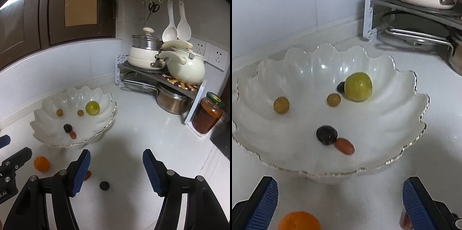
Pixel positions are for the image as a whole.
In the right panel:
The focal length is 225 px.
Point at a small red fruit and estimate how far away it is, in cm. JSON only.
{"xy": [345, 146], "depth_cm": 29.9}
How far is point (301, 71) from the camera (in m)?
0.395
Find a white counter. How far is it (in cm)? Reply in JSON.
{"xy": [452, 130], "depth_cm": 34.8}
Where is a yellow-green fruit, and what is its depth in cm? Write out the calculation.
Pixel: (358, 87)
Endpoints: (358, 72), (358, 102)
Span in the image = 102 - 72 = 30 px
Actual span: about 4.9 cm
Depth = focal length * actual span / span in the image = 225 * 4.9 / 30 = 36.8 cm
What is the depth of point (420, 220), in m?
0.087
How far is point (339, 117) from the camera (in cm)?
35.6
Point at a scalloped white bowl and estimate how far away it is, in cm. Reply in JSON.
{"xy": [401, 93], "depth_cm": 35.0}
